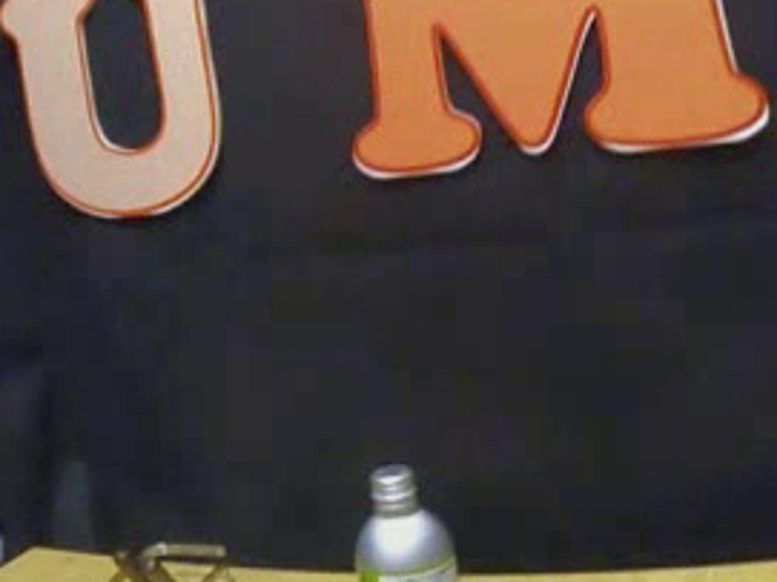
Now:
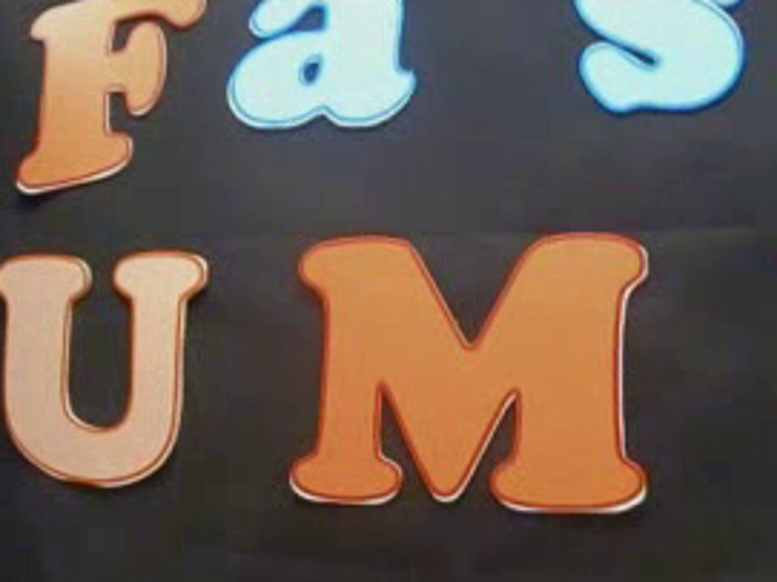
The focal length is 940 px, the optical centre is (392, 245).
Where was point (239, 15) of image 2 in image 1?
out of view
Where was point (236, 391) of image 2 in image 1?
[275, 69]
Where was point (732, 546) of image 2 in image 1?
out of view
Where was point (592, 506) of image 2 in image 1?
[709, 135]
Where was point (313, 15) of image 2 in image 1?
out of view
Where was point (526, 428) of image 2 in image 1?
[614, 52]
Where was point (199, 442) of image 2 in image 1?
[246, 136]
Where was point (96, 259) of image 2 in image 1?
out of view
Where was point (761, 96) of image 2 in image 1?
out of view
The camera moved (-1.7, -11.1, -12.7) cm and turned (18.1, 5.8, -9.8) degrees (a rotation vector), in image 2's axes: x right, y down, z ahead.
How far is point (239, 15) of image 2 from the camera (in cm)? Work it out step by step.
In image 1: out of view, so can't triangulate
Estimated depth ≈ 115.1 cm
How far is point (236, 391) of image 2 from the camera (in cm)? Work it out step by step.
In image 1: (275, 69)
Lens distortion: too large to triangulate
Estimated depth ≈ 100.7 cm
